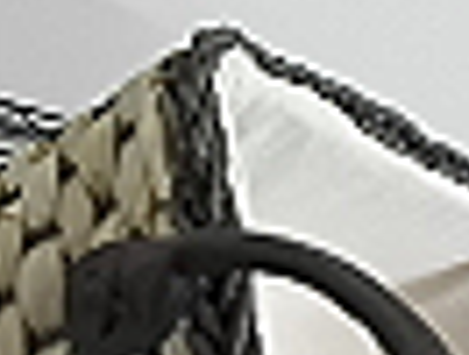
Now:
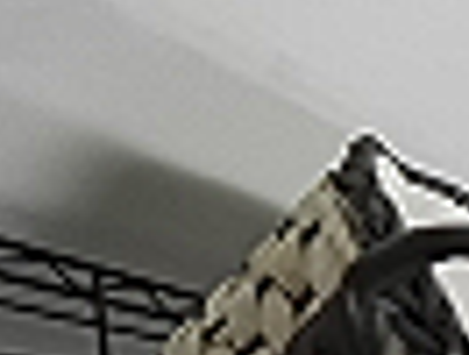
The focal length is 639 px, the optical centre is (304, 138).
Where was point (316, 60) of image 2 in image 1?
out of view
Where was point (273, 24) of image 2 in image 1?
out of view
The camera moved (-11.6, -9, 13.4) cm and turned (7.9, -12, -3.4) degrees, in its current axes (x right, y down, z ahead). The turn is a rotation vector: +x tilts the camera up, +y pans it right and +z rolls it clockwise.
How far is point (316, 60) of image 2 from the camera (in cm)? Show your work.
Match in image 1: out of view, so can't triangulate
Depth ≈ 38.8 cm
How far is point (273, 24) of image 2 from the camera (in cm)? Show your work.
Match in image 1: out of view, so can't triangulate
Depth ≈ 36.6 cm
